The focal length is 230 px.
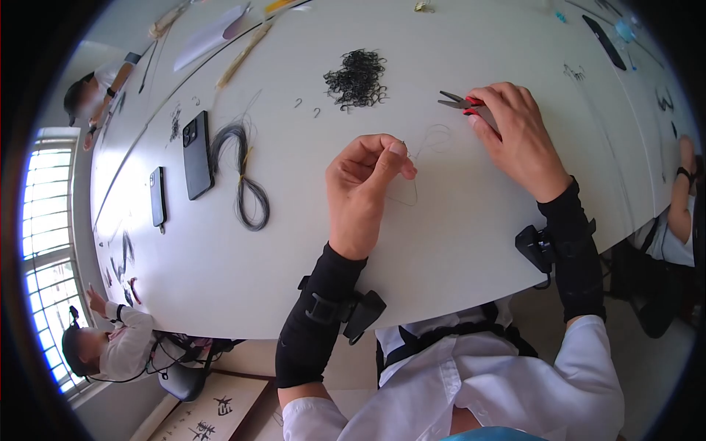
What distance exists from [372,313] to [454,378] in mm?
164

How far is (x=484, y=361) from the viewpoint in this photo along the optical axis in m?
0.267

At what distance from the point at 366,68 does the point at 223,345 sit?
3.737 ft

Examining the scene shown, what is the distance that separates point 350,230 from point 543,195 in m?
0.203

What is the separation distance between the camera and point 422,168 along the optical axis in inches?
10.20

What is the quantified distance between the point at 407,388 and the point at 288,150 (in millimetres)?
372

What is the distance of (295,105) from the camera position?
0.276 metres

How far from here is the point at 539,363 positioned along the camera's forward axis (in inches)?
8.01

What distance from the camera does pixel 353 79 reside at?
0.256 meters

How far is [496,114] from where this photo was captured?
190 mm

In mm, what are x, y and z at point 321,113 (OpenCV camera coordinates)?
(-64, -163, 274)

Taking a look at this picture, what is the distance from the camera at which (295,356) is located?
10.33 inches

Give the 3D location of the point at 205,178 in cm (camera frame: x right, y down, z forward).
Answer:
(-27.7, -9.1, 30.4)

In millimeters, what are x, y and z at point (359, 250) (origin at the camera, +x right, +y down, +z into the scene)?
(-8, 18, 227)

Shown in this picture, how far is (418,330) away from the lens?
409 millimetres

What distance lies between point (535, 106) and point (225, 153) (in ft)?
1.488

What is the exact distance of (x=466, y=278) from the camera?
10.81 inches

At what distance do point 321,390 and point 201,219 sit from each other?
1.179 feet
